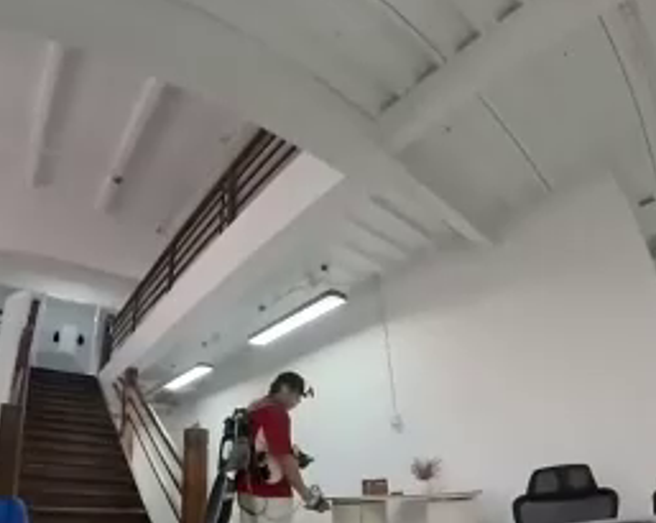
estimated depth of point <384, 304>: 340cm.
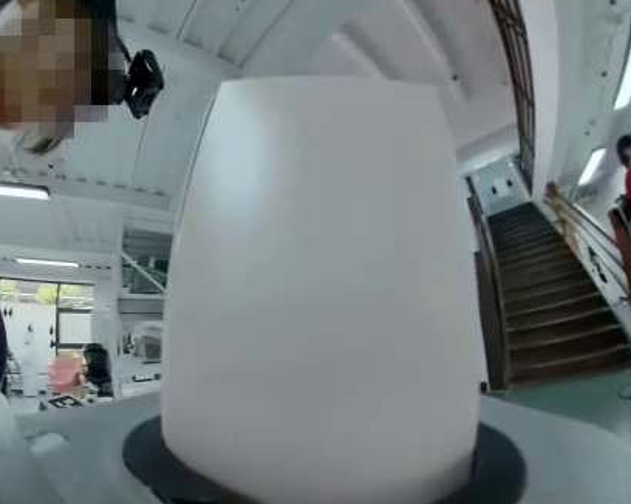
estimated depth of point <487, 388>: 164cm.
